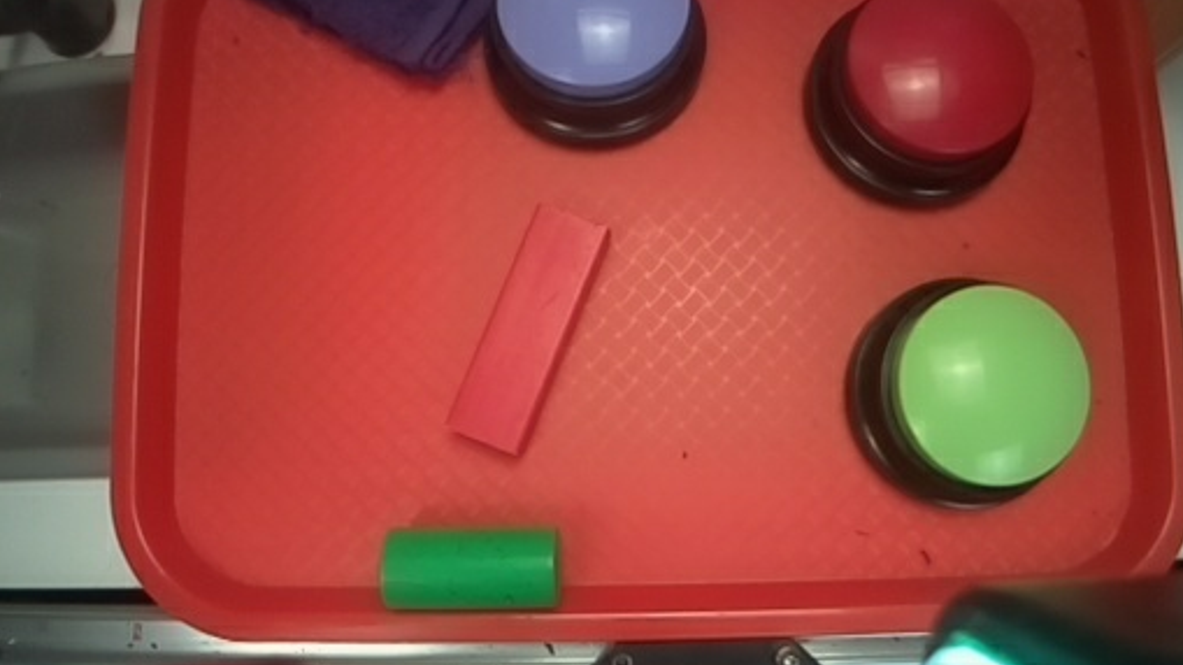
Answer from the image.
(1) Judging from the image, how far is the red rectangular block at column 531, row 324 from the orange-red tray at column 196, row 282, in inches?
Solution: About 5.2 in.
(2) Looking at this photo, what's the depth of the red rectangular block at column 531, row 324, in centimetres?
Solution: It's roughly 27.8 cm from the lens.
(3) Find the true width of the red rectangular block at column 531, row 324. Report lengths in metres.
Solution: Roughly 0.029 m.
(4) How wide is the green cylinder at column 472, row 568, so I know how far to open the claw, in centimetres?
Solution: 2.7 cm
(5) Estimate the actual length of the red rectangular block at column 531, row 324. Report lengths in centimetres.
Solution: I'd put the red rectangular block at column 531, row 324 at 8.9 cm.
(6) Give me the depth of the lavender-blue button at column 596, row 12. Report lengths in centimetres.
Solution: Approximately 26.7 cm.
